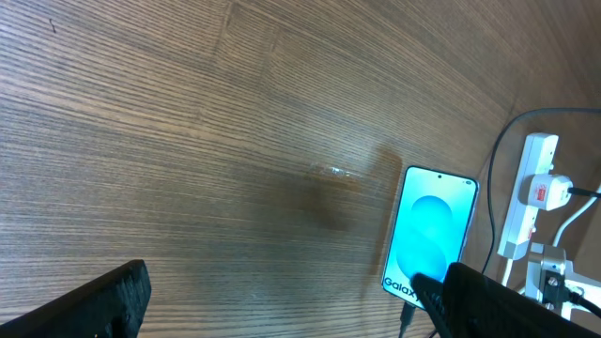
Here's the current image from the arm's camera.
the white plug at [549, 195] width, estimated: 6 centimetres
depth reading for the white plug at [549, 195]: 43 centimetres
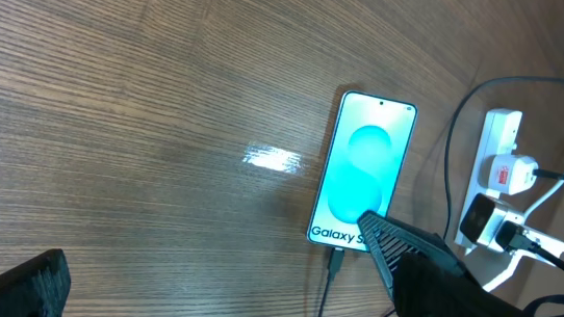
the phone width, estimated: 7 centimetres
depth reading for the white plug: 43 centimetres
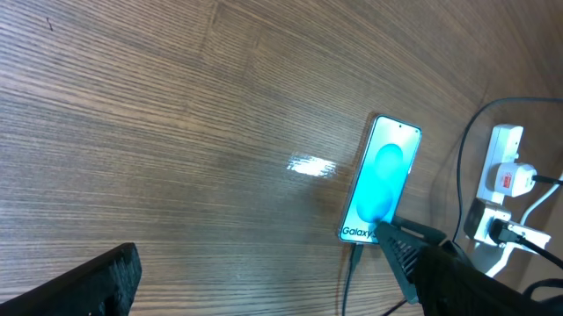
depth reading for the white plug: 43 centimetres
